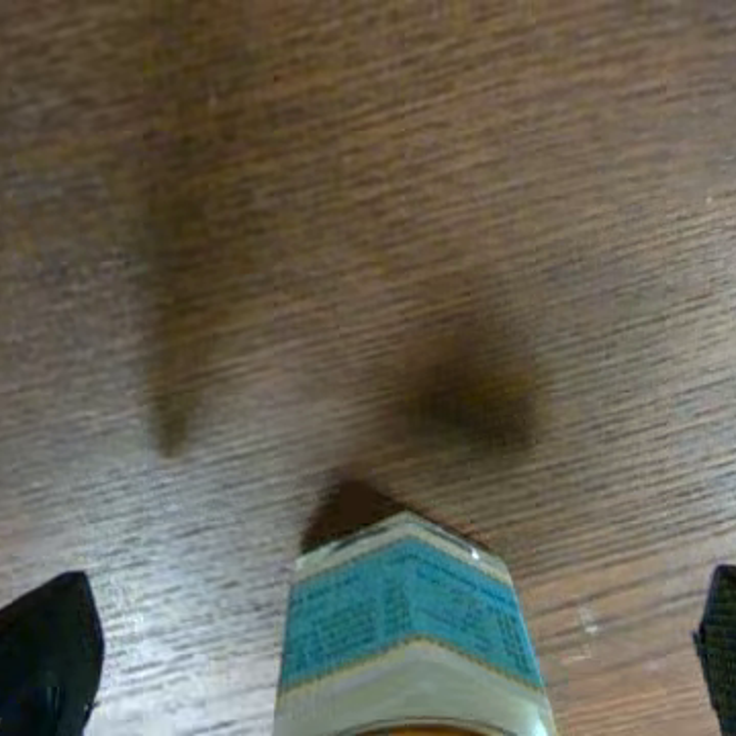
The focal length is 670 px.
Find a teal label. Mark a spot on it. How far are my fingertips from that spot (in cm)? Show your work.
Where the fingertips would meet: pixel (400, 605), depth ~ 9.5 cm
Teal label: pixel (401, 593), depth ~ 9.6 cm
Ahead = object depth - fingertip depth = 9.6 - 9.5 = 0.1 cm
Right of the fingertips ~ 0.0 cm
Down from the fingertips ~ -0.1 cm
Straight-line distance = sqrt(ahead**2 + right**2 + down**2) = sqrt(0.1**2 + 0.0**2 + (-0.1)**2) = 0.1 cm
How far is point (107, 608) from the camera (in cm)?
12.0
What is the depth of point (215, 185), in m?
0.091
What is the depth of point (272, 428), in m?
0.107
